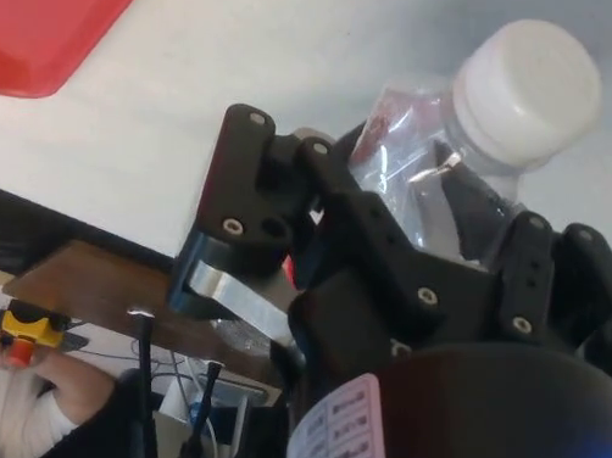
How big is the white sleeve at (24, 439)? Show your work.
Actual size ≈ 17.9 cm
Edges: (5, 456), (60, 409)
Size in pixels = sqrt((60 - 5)^2 + (456 - 409)^2) = 72 px
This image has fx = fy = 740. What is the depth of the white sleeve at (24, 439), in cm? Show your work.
Distance = focal length * actual size / size in pixels = 740 * 17.9 / 72 = 184.0 cm
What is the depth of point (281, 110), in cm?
42.0
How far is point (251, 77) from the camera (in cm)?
39.7
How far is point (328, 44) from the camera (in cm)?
35.7
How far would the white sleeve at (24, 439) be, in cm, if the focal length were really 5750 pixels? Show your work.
Distance = focal length * actual size / size in pixels = 5750 * 17.9 / 72 = 1429.5 cm
